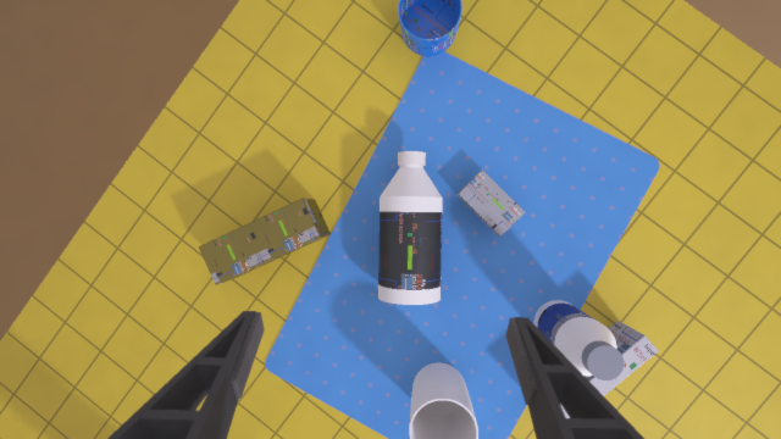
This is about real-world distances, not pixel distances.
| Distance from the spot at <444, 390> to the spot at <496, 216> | 0.188 meters |
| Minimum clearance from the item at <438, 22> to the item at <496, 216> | 0.142 meters |
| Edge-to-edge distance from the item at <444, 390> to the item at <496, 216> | 0.160 meters |
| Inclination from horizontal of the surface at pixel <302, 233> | 0 deg |
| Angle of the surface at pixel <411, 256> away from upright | 85 deg |
